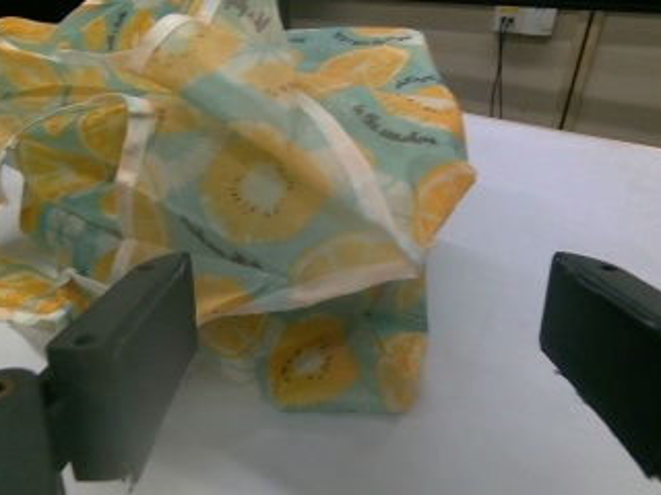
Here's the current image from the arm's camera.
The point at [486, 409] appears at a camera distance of 203 mm.
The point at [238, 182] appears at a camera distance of 157 mm.
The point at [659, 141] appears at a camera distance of 1377 mm.
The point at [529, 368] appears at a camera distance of 221 mm.
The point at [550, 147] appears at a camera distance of 429 mm.
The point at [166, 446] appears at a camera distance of 194 mm.
